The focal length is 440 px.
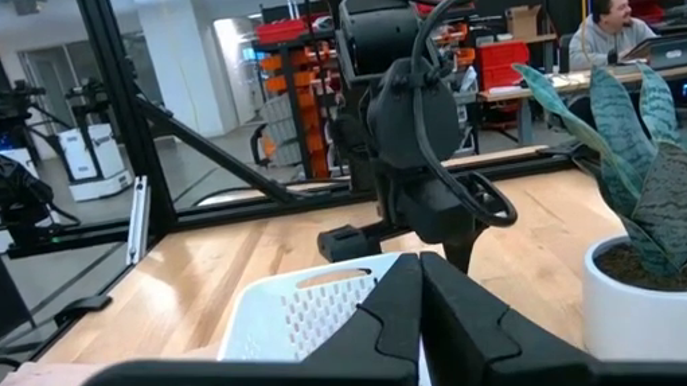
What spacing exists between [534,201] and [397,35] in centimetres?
37.0

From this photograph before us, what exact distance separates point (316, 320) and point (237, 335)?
0.217 feet

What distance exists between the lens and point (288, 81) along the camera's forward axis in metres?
2.571

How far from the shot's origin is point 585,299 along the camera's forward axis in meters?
0.312

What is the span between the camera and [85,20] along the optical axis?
669 mm

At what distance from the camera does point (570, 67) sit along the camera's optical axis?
258.9 cm

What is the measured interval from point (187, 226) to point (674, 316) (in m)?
0.691

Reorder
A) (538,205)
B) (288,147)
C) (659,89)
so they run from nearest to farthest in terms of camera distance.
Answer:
(659,89)
(538,205)
(288,147)

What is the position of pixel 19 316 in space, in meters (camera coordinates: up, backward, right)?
(-0.617, -2.261, -1.608)

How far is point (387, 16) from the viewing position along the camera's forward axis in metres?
0.364

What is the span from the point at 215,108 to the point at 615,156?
5051 millimetres

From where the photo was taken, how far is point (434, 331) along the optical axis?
0.083 metres

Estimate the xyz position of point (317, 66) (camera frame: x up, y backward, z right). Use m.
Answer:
(0.718, -2.489, -0.140)

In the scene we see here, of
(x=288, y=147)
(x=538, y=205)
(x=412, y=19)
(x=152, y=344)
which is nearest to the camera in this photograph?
(x=412, y=19)

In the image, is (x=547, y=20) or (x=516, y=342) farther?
(x=547, y=20)

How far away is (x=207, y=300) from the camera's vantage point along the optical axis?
1.678 ft

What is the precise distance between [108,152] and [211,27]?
1.857 metres

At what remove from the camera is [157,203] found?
2.441ft

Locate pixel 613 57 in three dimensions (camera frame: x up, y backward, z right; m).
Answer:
(0.783, -2.383, 1.555)

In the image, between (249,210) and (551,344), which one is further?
(249,210)

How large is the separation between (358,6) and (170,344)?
1.202 ft

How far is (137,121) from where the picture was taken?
71.0cm

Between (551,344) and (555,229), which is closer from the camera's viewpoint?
(551,344)
